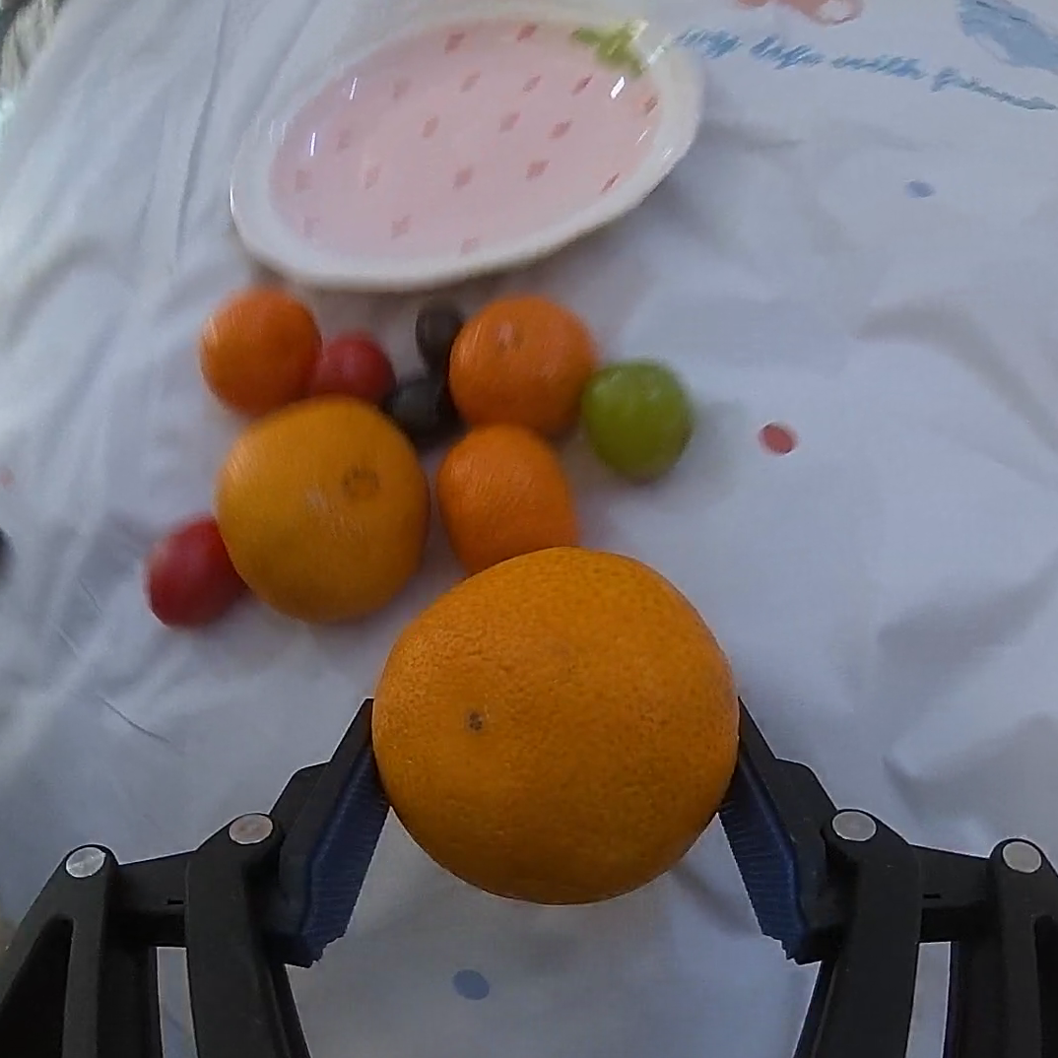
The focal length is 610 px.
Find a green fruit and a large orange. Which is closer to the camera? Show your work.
Green fruit: at (633, 404), depth ≈ 16.9 cm
Large orange: at (557, 710), depth ≈ 8.4 cm
Comparison: 8.4 < 16.9
Closer: large orange
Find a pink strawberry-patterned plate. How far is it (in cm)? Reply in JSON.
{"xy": [469, 146], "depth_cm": 23.1}
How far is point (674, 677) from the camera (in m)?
0.088
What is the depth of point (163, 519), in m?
0.196
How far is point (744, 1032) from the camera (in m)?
0.133
